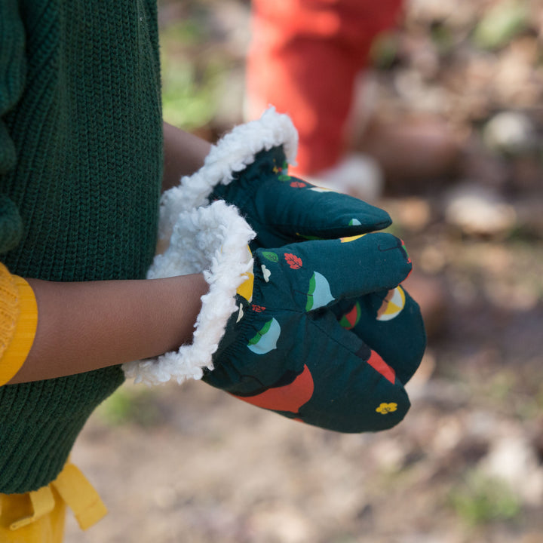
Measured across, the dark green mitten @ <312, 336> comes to 0.100m.
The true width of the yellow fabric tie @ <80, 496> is 0.020m.
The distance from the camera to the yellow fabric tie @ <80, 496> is 0.608m.
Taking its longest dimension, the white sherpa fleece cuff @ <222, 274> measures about 0.097m.
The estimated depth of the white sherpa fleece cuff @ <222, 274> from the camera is 0.483m.
